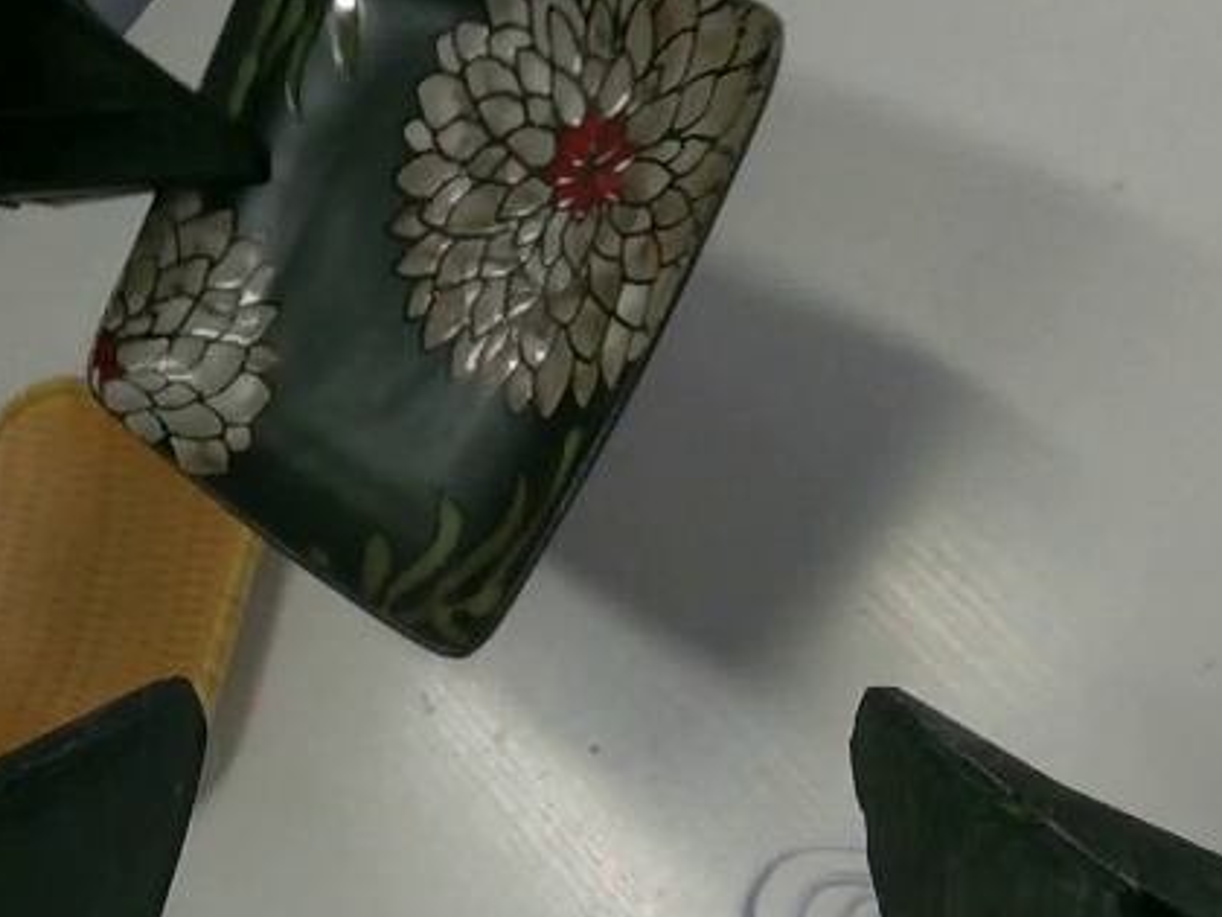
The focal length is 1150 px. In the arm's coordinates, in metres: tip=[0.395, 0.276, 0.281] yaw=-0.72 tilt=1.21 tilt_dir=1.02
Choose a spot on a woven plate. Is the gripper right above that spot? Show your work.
Woven plate: pixel (91, 577)
Spot straight below the gripper: (877, 833)
Gap right in the picture ~ -0.351 m
Gap up in the picture ~ 0.124 m
Picture right, in the arm's axes = (cos(yaw), sin(yaw)) = (cos(-0.72), sin(-0.72)) = (0.752, -0.659)
Picture up, in the arm's axes = (-sin(yaw), cos(yaw)) = (0.659, 0.752)
Move = gap right * picture right + gap up * picture up = -0.351 * (0.752, -0.659) + 0.124 * (0.659, 0.752) = (-0.182, 0.325) m
Target = tip + move = (0.395, 0.276) + (-0.182, 0.325) = (0.213, 0.601) m
Distance to move = sqrt((-0.182)**2 + 0.325**2) = 0.372 m
Lined up (within 0.02 m)? 0.372 >= 0.02, so no
